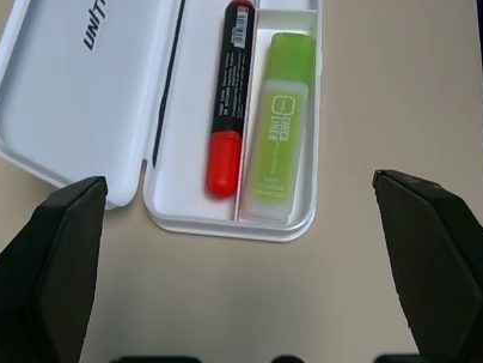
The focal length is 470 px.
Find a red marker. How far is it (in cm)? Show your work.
Position in the image: (224, 162)
Edges: (215, 96), (245, 99)
Span in pixels = sqrt((245 - 215)**2 + (99 - 96)**2) = 30 px
Real span ~ 1.6 cm
Depth = focal length * real span / span in pixels = 470 * 1.6 / 30 = 25.1 cm
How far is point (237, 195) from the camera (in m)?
0.24
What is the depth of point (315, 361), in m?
0.21
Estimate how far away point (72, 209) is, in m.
0.10
